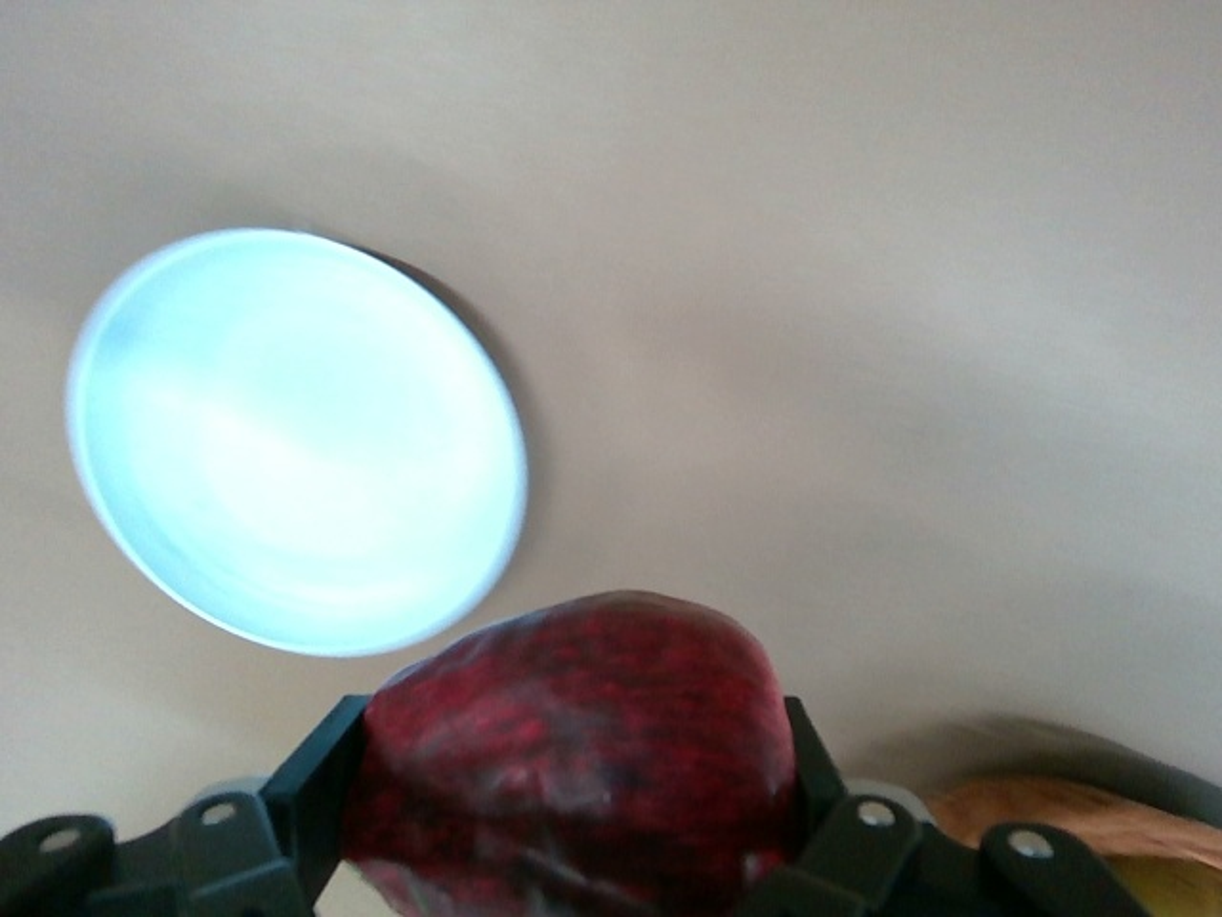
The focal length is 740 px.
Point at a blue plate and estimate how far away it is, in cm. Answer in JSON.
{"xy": [298, 449], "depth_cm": 34.7}
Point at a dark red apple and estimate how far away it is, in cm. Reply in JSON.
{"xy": [587, 759], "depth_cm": 11.4}
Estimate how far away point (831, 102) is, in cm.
29.3
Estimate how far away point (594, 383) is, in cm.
33.6
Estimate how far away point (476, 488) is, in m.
0.345
